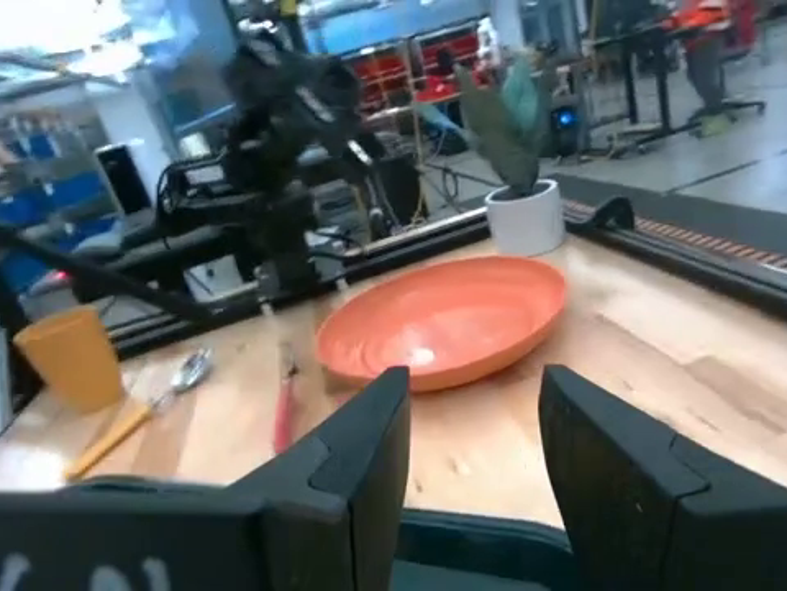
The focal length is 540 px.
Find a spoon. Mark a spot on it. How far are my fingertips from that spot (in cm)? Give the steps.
Where the fingertips would meet: at (478, 392), depth ≈ 10.9 cm
Spoon: at (195, 368), depth ≈ 60.2 cm
Ahead = object depth - fingertip depth = 60.2 - 10.9 = 49.3 cm
Right of the fingertips ≈ -27.0 cm
Down from the fingertips ≈ 5.7 cm
Distance = √(ahead² + right² + down²) = √(49.3² + (-27.0)² + 5.7²) = 56.5 cm
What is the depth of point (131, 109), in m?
3.74
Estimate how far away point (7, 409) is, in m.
0.61
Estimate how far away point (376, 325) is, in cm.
58.2
